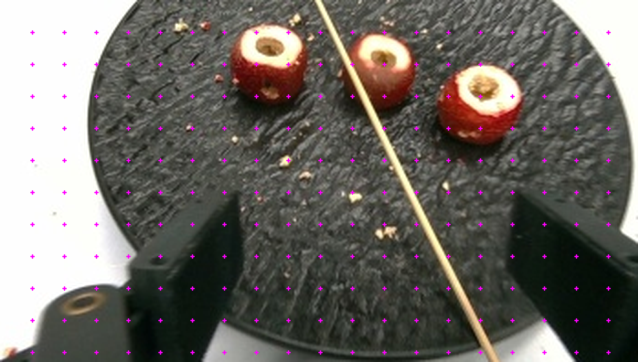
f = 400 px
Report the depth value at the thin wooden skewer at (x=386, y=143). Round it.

15 centimetres.

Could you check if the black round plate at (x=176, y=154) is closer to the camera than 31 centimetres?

Yes.

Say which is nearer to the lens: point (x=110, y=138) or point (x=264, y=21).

Point (x=110, y=138).

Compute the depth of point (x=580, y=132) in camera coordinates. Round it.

15 centimetres.

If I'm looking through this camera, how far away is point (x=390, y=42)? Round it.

16 centimetres.

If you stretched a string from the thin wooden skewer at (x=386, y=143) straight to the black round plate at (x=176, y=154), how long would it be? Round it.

8 centimetres.

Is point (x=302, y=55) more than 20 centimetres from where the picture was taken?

No.

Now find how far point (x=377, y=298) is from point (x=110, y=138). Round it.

11 centimetres.

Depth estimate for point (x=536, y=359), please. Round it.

13 centimetres.

